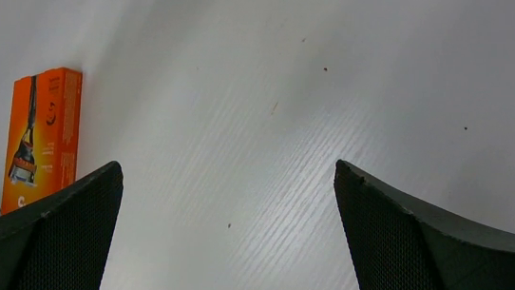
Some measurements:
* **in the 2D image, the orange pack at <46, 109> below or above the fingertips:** Above.
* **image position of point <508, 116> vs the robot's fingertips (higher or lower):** Higher.
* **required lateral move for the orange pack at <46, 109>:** Left.
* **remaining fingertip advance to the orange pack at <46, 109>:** 0.191 metres.
